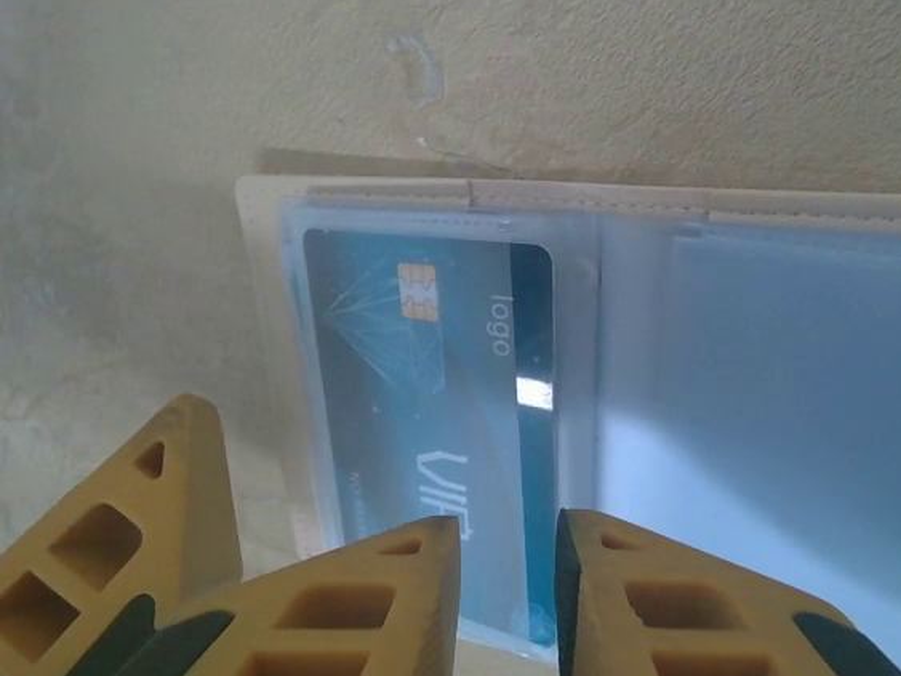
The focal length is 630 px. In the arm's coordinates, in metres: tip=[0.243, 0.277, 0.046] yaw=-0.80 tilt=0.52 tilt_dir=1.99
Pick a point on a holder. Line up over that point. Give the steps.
Holder: pixel (580, 366)
Where the gripper would land: (586, 454)
Error right in the image ≈ -0.001 m
Error up in the image ≈ 0.018 m
Image right, in the arm's axes = (cos(yaw), sin(yaw)) = (cos(-0.80), sin(-0.80)) = (0.697, -0.717)
Image up, in the arm's axes = (-sin(yaw), cos(yaw)) = (0.717, 0.697)
Move = error right × image right + error up × image up = -0.001 × (0.697, -0.717) + 0.018 × (0.717, 0.697) = (0.012, 0.013) m
Goal = tip + move = (0.243, 0.277) + (0.012, 0.013) = (0.255, 0.290) m
Length of the move = √(0.012² + 0.013²) = 0.018 m
Lined up already (within 0.02 m)? 0.018 < 0.02, so yes
